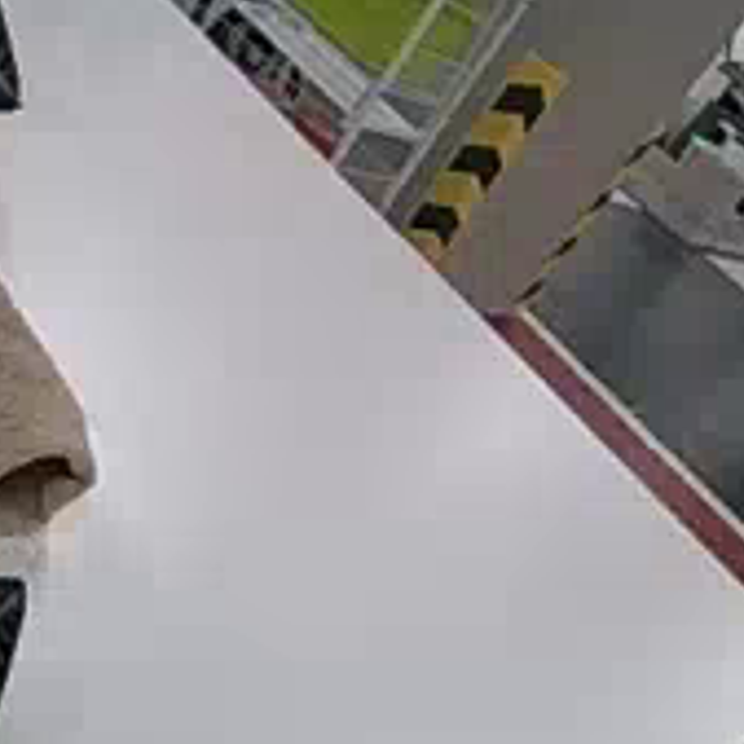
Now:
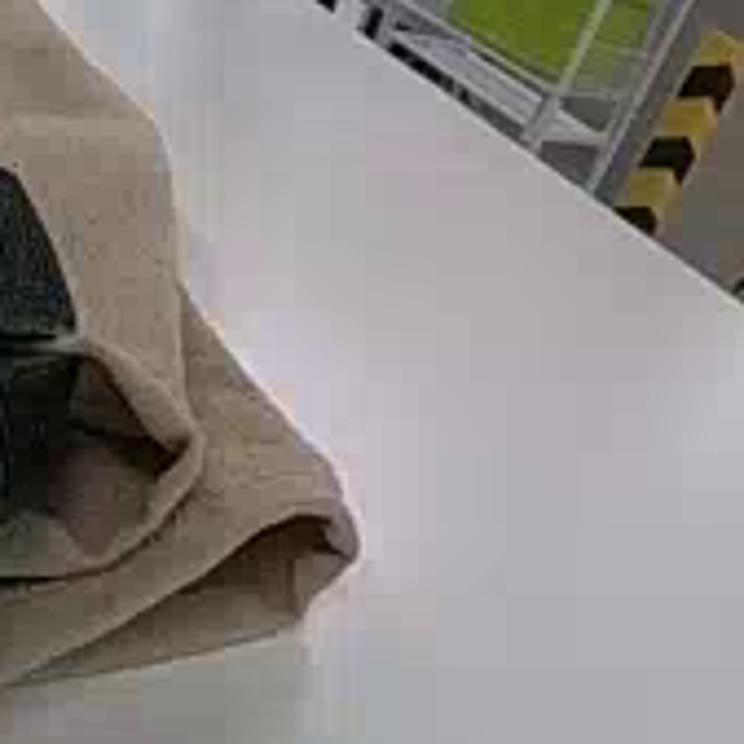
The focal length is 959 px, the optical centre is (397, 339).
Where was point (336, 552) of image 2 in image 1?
[77, 479]
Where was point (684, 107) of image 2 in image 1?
[496, 120]
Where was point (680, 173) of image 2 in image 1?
[485, 180]
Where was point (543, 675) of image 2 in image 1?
[234, 586]
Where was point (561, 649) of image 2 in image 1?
[252, 569]
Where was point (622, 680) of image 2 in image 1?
[296, 595]
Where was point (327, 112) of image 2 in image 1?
[139, 94]
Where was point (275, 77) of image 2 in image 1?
[94, 52]
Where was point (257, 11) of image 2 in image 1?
out of view
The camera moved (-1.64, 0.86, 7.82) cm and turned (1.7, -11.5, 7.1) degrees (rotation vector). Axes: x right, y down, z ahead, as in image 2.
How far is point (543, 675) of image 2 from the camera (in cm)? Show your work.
Match in image 1: (234, 586)
Lens distortion: small
Without the rotation = (234, 586) rotated by (-1.7, 11.5, -7.1) degrees = (460, 620)
Parallax in x = 460 - 543 = -83 px
Pixels from centre = 460 - 397 = 63 px
Depth = (focal length * move right - pixels from centre * move ahead) / parallax = (959 * (-1.64) - 63 * 7.82) / (-83) = (-1572.76 - 492.66) / (-83) = -2065.42 / (-83) = 24.9 cm
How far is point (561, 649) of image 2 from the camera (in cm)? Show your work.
Match in image 1: (252, 569)
Lens distortion: small
Without the rotation = (252, 569) rotated by (-1.7, 11.5, -7.1) degrees = (476, 602)
Parallax in x = 476 - 561 = -85 px
Pixels from centre = 476 - 397 = 79 px
Depth = (focal length * move right - pixels from centre * move ahead) / parallax = (959 * (-1.64) - 79 * 7.82) / (-85) = (-1572.76 - 617.78) / (-85) = -2190.54 / (-85) = 25.8 cm
